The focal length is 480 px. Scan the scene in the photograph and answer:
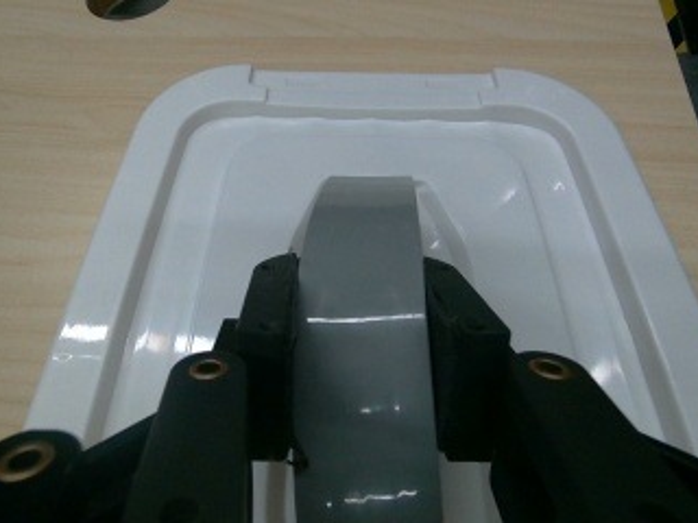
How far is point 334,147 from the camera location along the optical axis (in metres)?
0.179

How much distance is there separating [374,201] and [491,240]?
2.49 inches

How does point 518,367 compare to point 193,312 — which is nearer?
point 518,367

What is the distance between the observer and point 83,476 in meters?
0.058

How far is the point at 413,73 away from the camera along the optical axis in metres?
0.203

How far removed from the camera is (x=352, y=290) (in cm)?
8.8

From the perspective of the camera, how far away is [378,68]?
20.6 centimetres

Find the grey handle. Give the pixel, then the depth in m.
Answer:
[360,284], 0.089 m

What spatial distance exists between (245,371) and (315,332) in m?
0.018

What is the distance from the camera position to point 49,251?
0.167 m

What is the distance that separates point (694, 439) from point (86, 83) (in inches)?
10.11

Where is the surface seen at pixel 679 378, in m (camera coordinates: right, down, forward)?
(0.089, 0.032, 0.135)

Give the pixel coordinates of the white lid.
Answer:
(175, 197)

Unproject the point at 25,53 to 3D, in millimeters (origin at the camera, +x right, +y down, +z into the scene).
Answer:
(-159, -103, 219)

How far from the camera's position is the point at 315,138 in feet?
0.595

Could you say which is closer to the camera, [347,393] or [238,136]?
[347,393]

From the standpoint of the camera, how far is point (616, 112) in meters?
0.190

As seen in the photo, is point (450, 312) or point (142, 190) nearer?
point (450, 312)

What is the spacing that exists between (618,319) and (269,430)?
12.0 centimetres
